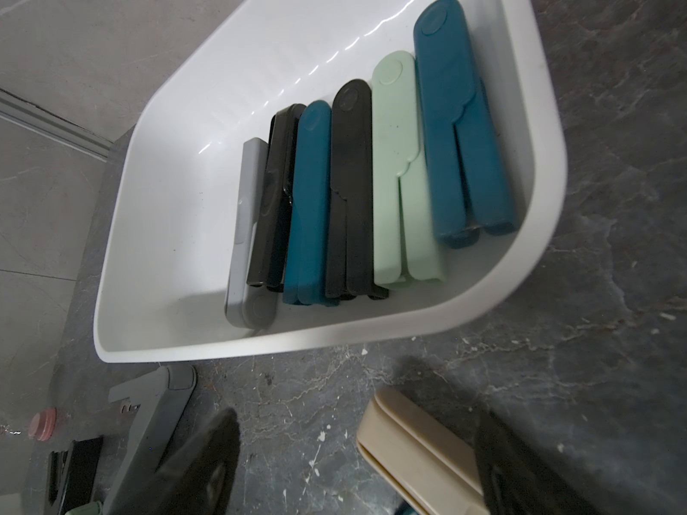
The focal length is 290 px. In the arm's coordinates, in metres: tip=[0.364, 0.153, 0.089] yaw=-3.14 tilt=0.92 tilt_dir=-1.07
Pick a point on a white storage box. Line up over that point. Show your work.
White storage box: at (542, 178)
Where the gripper would land: (437, 398)
Offset right in the picture ≈ 0.061 m
Offset up in the picture ≈ 0.067 m
Picture right, in the arm's axes = (cos(yaw), sin(yaw)) = (cos(-3.14), sin(-3.14)) = (-1.000, -0.002)
Picture up, in the arm's axes = (-sin(yaw), cos(yaw)) = (0.002, -1.000)
Move = offset right × picture right + offset up × picture up = 0.061 × (-1.000, -0.002) + 0.067 × (0.002, -1.000) = (-0.061, -0.067) m
Target = tip + move = (0.364, 0.153) + (-0.061, -0.067) = (0.303, 0.086) m
Distance to move = √((-0.061)² + (-0.067)²) = 0.091 m
Already lined up (within 0.02 m)? 0.091 ≥ 0.02, so no
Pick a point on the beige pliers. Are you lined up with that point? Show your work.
Beige pliers: at (417, 454)
Where the gripper would land: (437, 398)
Offset right in the picture ≈ -0.002 m
Offset up in the picture ≈ -0.020 m
Picture right, in the arm's axes = (cos(yaw), sin(yaw)) = (cos(-3.14), sin(-3.14)) = (-1.000, -0.002)
Picture up, in the arm's axes = (-sin(yaw), cos(yaw)) = (0.002, -1.000)
Move = offset right × picture right + offset up × picture up = -0.002 × (-1.000, -0.002) + (-0.020) × (0.002, -1.000) = (0.002, 0.020) m
Target = tip + move = (0.364, 0.153) + (0.002, 0.020) = (0.366, 0.173) m
Distance to move = √(0.002² + 0.020²) = 0.02010 m
Lined up (within 0.02 m)? 0.02010 ≥ 0.02, so no
